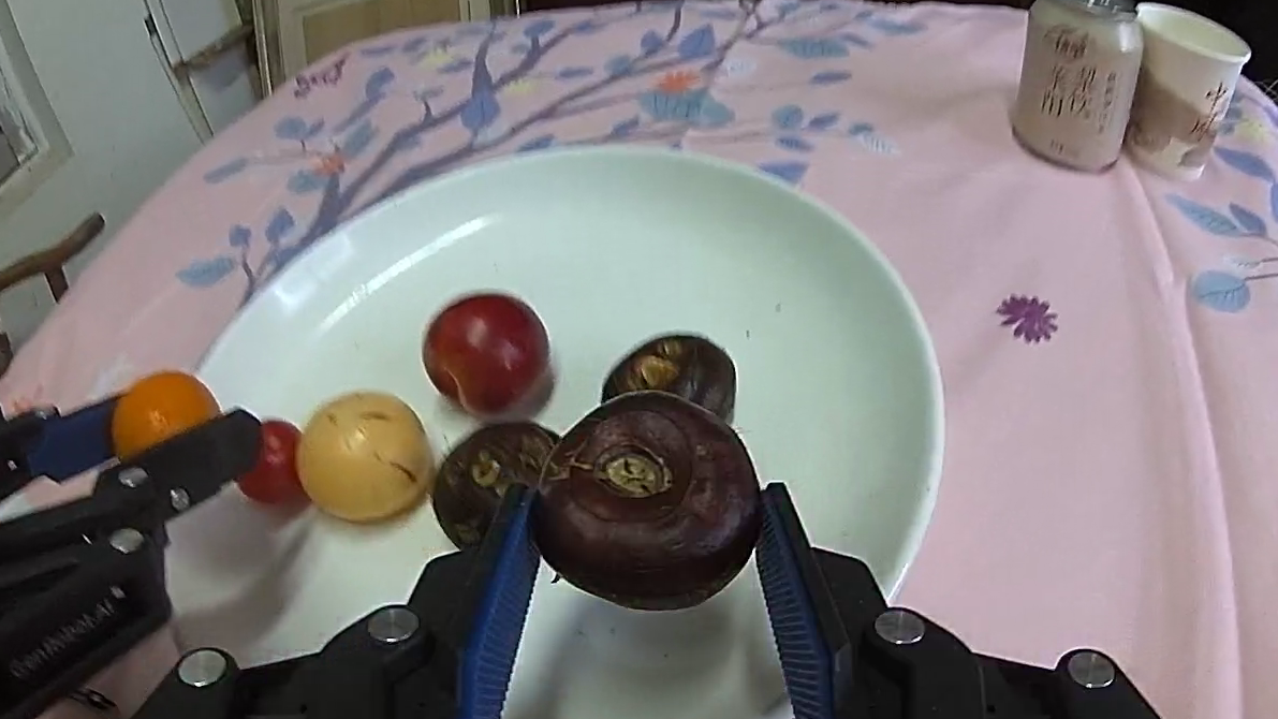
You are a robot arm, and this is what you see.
**Question:** Someone sees this photo reflected in a mirror. Which half, right or left, should they look at to find the paper cup?
Options: left | right
**Answer:** left

**Question:** If this image were projected onto a see-through screen, is the small orange fruit located at (159, 408) on the right or left for viewers on the projector's side?
Options: left | right
**Answer:** left

**Question:** Would choosing the paper cup be an error if the request was for whichever of the paper cup and the small orange fruit located at (159, 408) is further right in the image?
Options: yes | no
**Answer:** no

**Question:** Calling sorted(objects, key=lambda o: o.y) on pixel coordinates with y pointing down, which is first, the small orange fruit located at (159, 408) or the paper cup?
Options: the small orange fruit | the paper cup
**Answer:** the paper cup

**Question:** Suppose both were swapped for identical balls at the same spots. Which ball would appear tinier, the dark fruit located at (647, 510) or the paper cup?
Options: the dark fruit | the paper cup
**Answer:** the paper cup

